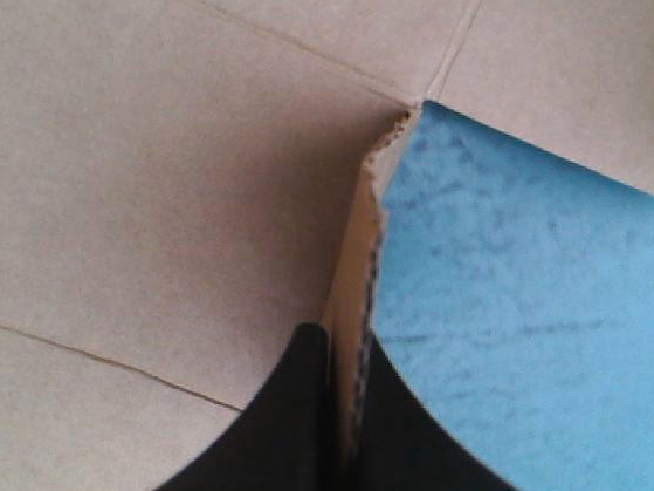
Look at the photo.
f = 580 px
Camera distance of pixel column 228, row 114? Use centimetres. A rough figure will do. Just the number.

15

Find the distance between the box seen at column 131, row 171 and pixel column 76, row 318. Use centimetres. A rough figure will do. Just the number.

4

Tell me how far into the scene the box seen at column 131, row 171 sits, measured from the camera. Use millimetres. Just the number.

151

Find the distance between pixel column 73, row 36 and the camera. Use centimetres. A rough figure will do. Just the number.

14

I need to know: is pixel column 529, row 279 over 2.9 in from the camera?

yes

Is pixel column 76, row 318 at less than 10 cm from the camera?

no

